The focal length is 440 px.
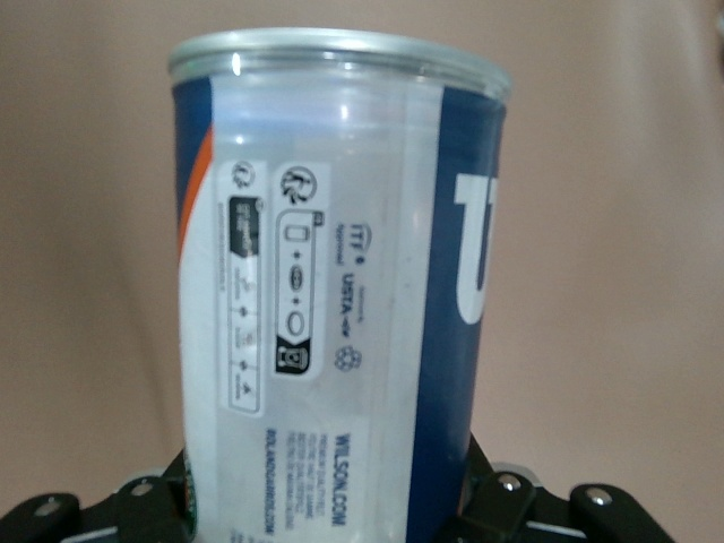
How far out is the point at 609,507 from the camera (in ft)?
0.318

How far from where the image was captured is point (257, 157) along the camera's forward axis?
0.262 feet

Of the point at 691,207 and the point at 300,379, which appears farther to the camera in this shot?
the point at 691,207

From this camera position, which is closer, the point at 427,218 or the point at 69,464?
the point at 427,218

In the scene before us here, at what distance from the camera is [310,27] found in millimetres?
317

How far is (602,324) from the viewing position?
0.295 meters

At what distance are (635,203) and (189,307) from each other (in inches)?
12.38

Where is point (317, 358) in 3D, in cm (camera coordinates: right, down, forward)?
(-0.9, 1.6, 8.5)

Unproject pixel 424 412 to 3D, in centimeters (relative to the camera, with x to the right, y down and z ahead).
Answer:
(1.3, 2.9, 9.3)

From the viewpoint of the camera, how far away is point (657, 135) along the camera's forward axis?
1.002 feet

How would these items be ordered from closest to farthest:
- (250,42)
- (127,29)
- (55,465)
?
(250,42), (55,465), (127,29)

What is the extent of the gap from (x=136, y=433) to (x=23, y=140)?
22.6 centimetres

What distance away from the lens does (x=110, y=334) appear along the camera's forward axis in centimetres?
30.0

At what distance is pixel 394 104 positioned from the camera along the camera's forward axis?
0.079 metres

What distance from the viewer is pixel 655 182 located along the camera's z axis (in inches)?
11.96

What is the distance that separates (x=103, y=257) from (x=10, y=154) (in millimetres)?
105

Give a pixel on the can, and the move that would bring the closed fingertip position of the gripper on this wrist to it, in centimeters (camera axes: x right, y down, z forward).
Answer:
(327, 282), offset (0.4, -5.8, -8.1)

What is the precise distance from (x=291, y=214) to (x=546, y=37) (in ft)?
1.042
